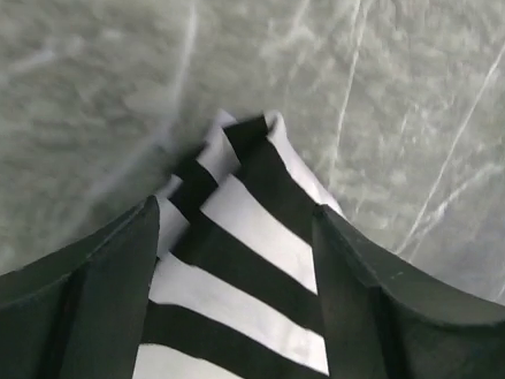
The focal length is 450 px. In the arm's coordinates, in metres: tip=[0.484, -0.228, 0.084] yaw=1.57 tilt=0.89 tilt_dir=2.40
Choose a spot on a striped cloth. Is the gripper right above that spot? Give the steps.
Striped cloth: pixel (232, 354)
Spot straight below the gripper: (148, 168)
Gap right in the picture: about 0.030 m
Gap up in the picture: about -0.097 m
Picture right, in the arm's axes = (cos(yaw), sin(yaw)) = (cos(1.57), sin(1.57)) = (0.001, 1.000)
Picture up, in the arm's axes = (-sin(yaw), cos(yaw)) = (-1.000, 0.001)
Move = gap right * picture right + gap up * picture up = 0.030 * (0.001, 1.000) + (-0.097) * (-1.000, 0.001) = (0.097, 0.030) m
Goal = tip + move = (0.484, -0.228) + (0.097, 0.030) = (0.581, -0.198) m
Length of the move = sqrt(0.097^2 + 0.030^2) = 0.102 m
Lined up (within 0.02 m)? 0.102 >= 0.02, so no
